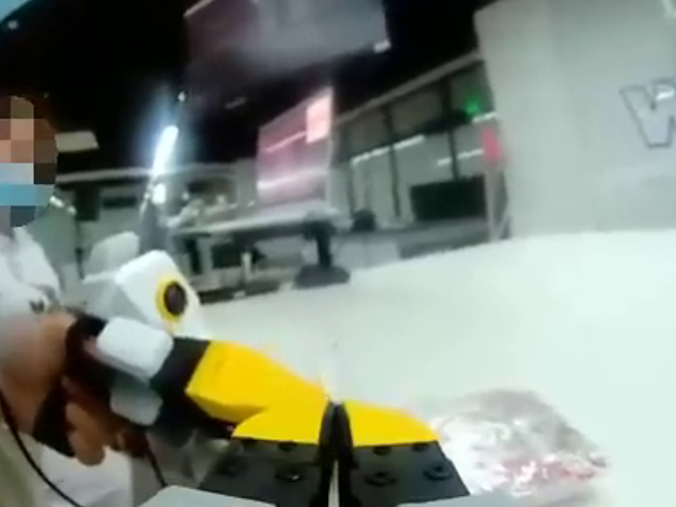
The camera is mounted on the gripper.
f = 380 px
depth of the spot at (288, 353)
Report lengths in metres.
0.320 m.
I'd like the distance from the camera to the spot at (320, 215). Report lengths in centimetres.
69.7 cm.
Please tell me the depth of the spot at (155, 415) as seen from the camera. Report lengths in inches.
5.2 in.
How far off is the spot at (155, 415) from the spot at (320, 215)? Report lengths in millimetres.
584 mm.
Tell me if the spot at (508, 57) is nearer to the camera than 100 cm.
No.
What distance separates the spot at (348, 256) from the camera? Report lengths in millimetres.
2602 mm.
